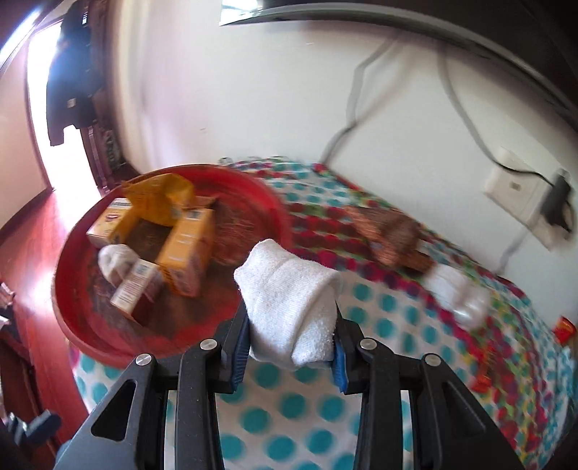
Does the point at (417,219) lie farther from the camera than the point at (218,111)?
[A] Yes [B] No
[B] No
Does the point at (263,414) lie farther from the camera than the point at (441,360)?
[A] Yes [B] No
[A] Yes
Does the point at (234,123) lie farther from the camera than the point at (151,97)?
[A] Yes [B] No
[B] No
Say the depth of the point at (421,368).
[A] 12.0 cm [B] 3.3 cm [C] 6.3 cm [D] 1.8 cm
[C] 6.3 cm
